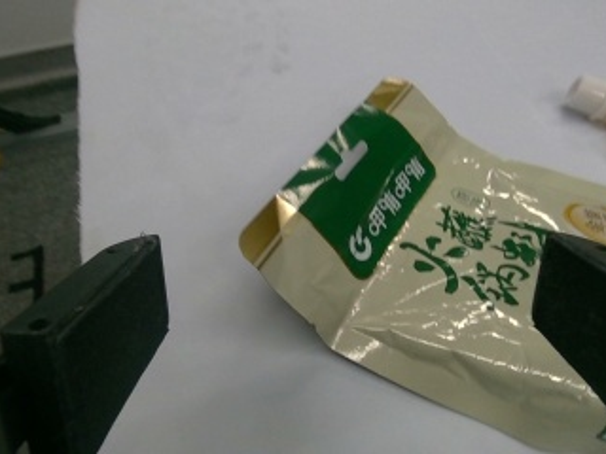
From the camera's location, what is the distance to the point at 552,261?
8.9cm

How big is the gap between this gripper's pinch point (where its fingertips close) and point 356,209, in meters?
0.05

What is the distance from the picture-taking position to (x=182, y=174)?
20.2 cm

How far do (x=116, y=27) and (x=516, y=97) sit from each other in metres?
0.27

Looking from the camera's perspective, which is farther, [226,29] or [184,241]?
[226,29]

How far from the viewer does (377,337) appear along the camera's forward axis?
0.15 m

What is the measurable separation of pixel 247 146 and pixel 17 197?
1.09 m

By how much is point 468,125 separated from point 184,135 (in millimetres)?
152

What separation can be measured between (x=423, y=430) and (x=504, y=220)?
9.8 cm

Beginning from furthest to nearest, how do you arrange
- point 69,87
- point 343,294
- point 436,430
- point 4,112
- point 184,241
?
1. point 69,87
2. point 4,112
3. point 184,241
4. point 343,294
5. point 436,430

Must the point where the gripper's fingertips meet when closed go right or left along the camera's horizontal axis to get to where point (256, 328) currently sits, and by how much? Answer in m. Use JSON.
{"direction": "left", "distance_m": 0.029}

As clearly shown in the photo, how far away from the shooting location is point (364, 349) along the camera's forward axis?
149mm

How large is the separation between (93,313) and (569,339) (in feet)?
0.30

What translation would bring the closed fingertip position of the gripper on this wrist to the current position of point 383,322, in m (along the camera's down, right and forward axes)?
(0.030, 0.019, 0.043)

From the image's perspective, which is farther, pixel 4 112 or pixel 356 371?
pixel 4 112

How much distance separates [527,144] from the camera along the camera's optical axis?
0.21m

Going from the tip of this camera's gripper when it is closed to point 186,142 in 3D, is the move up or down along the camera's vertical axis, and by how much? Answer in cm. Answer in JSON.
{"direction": "up", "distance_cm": 5.1}

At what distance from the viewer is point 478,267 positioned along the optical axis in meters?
0.17

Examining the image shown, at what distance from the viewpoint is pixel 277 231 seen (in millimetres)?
138

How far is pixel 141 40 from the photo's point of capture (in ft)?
0.91

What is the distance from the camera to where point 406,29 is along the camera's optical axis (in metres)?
0.28

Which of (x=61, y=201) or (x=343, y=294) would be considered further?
(x=61, y=201)

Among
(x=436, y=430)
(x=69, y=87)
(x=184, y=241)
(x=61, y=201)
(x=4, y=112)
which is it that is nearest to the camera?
(x=436, y=430)

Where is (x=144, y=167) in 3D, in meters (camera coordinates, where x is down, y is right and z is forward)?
(-0.030, -0.079, 0.206)

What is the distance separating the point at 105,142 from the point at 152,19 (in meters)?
0.13

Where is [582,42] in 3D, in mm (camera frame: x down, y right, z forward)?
(-120, 181, 262)

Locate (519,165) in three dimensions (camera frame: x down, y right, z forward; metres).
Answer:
(-0.030, 0.107, 0.200)
